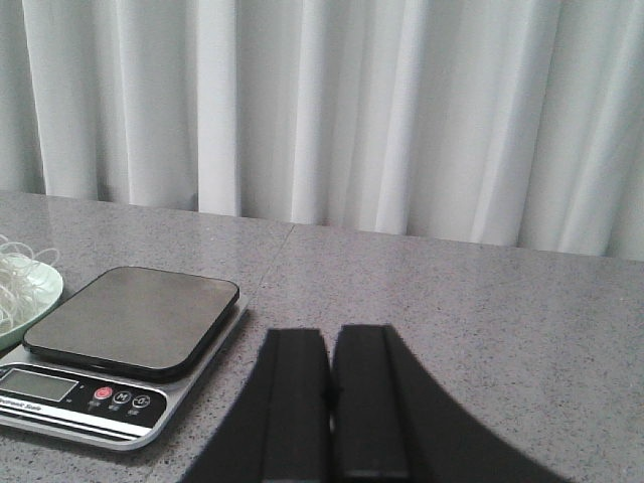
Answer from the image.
Point (505,331) and the scale at (126,337): distance in inches?
Answer:
14.1in
Quick one: depth of the scale at (126,337) in inches?
Answer:
15.4in
Checking: how far is point (95,439) from point (442,15) in inches?
Answer:
24.1in
